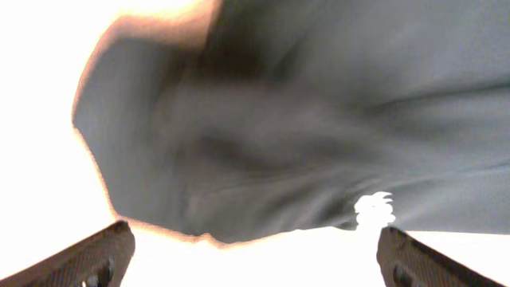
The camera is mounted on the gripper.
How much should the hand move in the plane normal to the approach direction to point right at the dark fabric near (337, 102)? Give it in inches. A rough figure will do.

Just 2 inches to the right and 1 inch up.

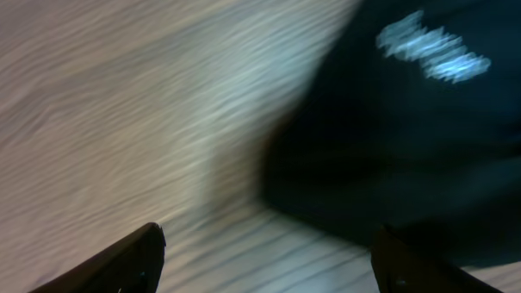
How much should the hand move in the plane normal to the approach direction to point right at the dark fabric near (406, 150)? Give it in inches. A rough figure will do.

Just 3 inches to the right and 0 inches up.

